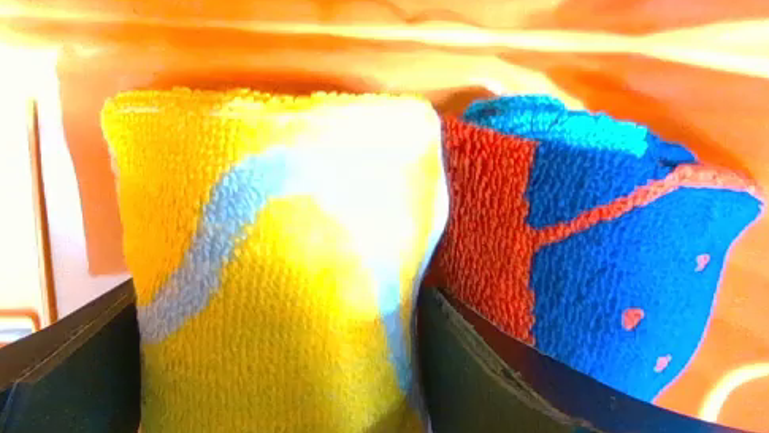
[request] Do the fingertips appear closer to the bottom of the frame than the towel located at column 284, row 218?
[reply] Yes.
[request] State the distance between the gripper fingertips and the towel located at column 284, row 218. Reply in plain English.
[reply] 50 mm, roughly.
